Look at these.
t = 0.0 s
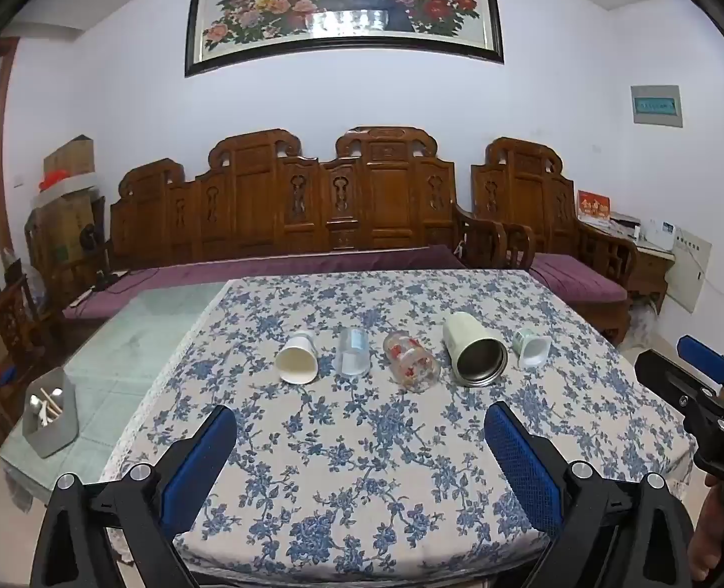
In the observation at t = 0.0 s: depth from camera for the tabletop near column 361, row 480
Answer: I'd say 32 cm.
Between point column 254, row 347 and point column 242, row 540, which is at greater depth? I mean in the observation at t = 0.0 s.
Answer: Point column 254, row 347 is the farther one.
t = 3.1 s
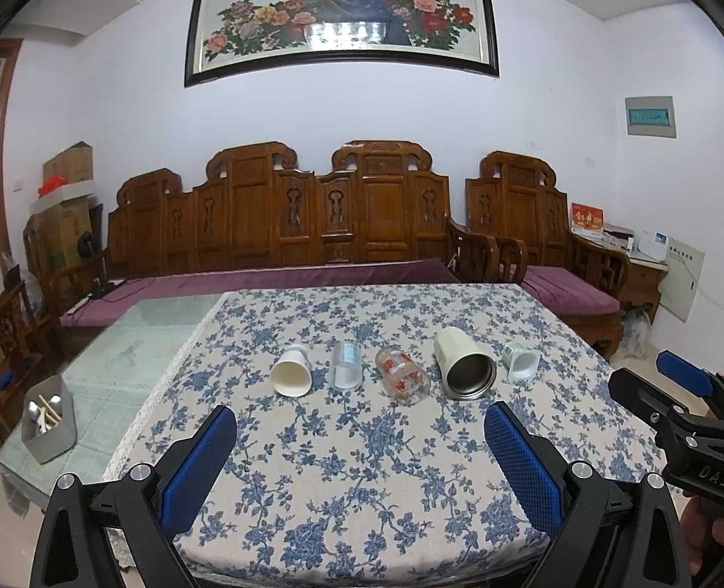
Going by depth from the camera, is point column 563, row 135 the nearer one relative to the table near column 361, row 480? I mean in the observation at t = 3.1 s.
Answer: No
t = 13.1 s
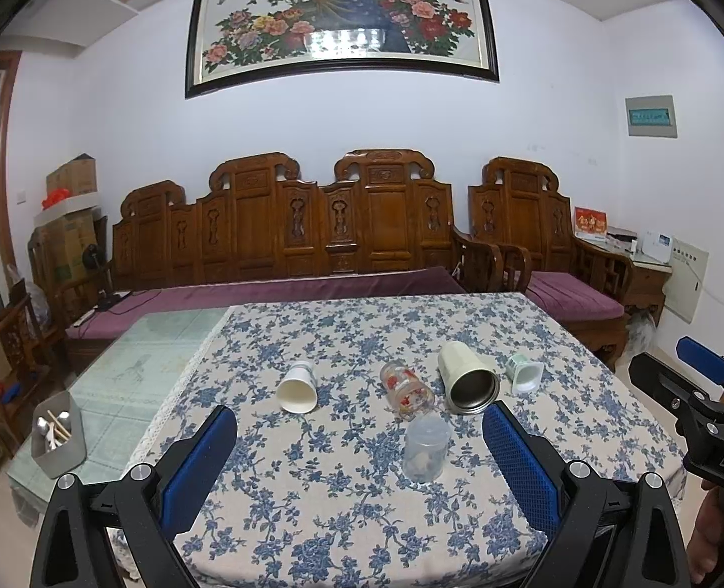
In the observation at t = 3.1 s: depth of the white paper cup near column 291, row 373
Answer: Somewhere near 48 cm.
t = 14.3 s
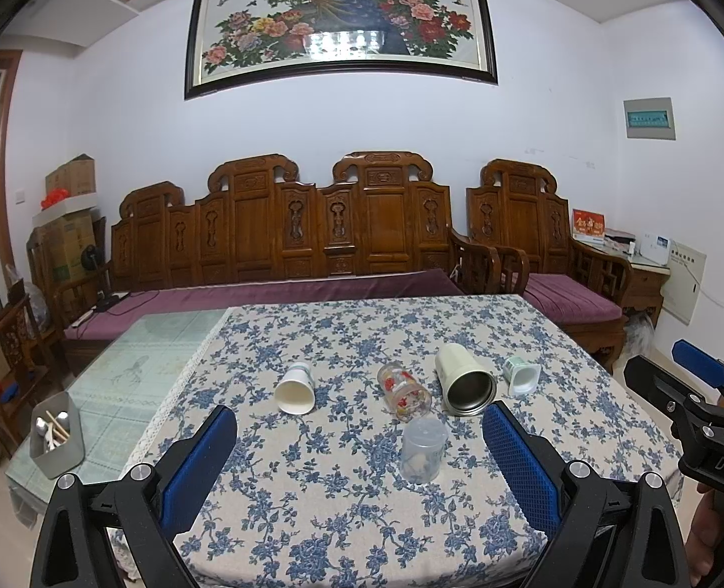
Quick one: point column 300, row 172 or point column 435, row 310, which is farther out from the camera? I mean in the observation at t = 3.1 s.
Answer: Probably point column 300, row 172.
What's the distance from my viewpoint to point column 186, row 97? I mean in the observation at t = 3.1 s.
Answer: 133 cm, roughly.
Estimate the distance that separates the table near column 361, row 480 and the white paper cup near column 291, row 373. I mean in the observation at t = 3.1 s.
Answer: The distance is about 21 cm.
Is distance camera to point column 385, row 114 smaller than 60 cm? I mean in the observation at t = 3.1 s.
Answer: No
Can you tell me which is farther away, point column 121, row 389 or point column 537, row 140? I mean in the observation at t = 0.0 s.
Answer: That would be point column 537, row 140.
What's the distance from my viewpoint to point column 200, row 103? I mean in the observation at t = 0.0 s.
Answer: Estimated at 134 cm.
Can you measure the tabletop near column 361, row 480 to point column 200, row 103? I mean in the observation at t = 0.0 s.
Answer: Somewhere around 192 cm.
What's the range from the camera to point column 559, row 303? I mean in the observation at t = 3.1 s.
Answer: Roughly 108 cm from the viewpoint.
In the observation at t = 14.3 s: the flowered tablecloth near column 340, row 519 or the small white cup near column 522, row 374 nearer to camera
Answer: The flowered tablecloth is in front.
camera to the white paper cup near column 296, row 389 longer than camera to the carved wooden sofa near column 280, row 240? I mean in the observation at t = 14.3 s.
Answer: No
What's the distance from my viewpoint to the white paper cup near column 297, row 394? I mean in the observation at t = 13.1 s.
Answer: The white paper cup near column 297, row 394 sits about 49 cm away.
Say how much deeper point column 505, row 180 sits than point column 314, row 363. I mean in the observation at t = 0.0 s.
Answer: It's 103 cm deeper.
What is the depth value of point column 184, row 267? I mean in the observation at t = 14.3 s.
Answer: Close to 157 cm.
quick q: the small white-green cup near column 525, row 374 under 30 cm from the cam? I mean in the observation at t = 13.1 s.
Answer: No
